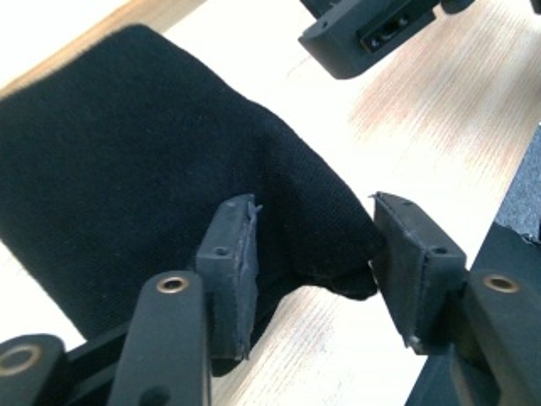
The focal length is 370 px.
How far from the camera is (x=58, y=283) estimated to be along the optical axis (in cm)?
8.5

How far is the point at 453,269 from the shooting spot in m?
0.07

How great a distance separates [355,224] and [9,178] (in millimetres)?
89

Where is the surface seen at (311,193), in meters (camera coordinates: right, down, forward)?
(0.010, -0.002, 0.090)

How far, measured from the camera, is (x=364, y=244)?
8.7 centimetres

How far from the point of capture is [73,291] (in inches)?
3.35

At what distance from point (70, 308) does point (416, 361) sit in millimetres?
125

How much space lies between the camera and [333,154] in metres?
0.17

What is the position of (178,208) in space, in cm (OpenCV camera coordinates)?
(-2.4, 0.2, 9.7)

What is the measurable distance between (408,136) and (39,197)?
0.16m

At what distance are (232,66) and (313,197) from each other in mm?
114

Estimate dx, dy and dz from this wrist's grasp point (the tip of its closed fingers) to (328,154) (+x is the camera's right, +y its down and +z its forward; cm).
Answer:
(1.5, -3.0, 5.7)

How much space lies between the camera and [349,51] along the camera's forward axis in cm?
12.6

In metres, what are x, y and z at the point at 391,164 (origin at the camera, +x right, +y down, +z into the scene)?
(0.058, -0.018, 0.173)

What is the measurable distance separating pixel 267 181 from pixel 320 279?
30mm

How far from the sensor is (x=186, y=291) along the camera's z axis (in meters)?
0.07

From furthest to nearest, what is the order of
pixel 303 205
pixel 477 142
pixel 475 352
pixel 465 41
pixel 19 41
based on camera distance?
1. pixel 465 41
2. pixel 477 142
3. pixel 19 41
4. pixel 303 205
5. pixel 475 352

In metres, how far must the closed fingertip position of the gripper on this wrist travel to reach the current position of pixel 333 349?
0.06

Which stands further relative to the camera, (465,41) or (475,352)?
(465,41)

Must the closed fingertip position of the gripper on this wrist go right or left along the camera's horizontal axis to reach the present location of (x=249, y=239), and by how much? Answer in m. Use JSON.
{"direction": "left", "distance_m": 0.017}

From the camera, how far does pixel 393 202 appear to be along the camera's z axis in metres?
0.09

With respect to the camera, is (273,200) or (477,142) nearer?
(273,200)

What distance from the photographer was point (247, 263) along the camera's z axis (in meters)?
0.08

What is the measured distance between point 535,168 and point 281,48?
1038 millimetres

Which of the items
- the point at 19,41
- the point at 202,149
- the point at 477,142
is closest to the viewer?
the point at 202,149

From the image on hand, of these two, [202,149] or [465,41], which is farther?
[465,41]

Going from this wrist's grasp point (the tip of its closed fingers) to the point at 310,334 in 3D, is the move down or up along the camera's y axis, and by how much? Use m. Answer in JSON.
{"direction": "down", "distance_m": 0.043}
